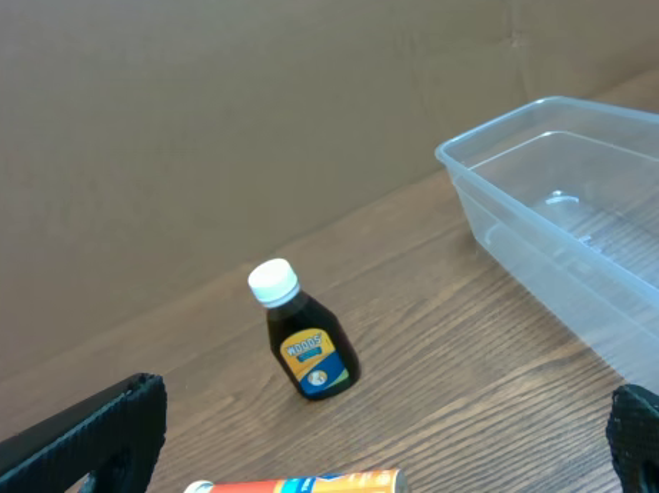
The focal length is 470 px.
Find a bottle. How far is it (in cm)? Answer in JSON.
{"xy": [313, 350], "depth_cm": 32.6}
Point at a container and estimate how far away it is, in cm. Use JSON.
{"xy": [656, 219], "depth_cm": 37.1}
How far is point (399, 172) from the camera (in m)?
0.628
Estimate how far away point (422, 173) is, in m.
0.639
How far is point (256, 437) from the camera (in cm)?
34.3
